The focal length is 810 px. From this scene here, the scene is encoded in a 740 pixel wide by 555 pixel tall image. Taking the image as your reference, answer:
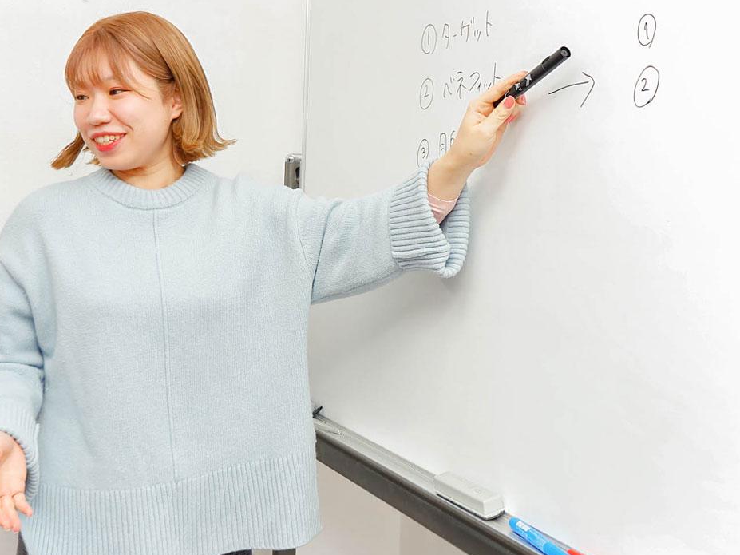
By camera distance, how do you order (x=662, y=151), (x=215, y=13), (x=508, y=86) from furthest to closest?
(x=215, y=13) > (x=508, y=86) > (x=662, y=151)

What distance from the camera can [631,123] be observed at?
2.62ft

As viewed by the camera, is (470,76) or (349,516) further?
(349,516)

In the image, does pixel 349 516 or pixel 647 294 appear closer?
pixel 647 294

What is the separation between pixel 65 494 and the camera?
1.01m

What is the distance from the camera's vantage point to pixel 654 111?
78 cm

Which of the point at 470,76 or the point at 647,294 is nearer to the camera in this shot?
the point at 647,294

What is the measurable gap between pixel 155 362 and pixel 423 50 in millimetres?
538

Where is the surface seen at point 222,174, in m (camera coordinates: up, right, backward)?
(0.20, -0.29, -1.60)

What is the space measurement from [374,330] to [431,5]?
0.47 metres

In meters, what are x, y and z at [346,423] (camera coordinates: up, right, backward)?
(-0.23, -0.04, -1.28)

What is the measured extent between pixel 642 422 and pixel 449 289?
0.32 meters

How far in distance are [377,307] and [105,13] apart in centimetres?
77

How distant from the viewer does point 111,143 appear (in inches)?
39.6

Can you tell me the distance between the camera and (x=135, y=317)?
100cm

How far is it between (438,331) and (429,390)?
84mm

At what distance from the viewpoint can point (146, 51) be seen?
1000 mm

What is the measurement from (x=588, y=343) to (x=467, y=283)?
20cm

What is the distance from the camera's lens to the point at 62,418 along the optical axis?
40.6 inches

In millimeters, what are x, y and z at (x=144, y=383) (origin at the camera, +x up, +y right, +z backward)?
(-132, -281, -1012)

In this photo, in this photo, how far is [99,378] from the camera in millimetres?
997

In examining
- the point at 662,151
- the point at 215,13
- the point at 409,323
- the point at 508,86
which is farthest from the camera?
the point at 215,13

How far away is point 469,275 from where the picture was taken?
1016mm
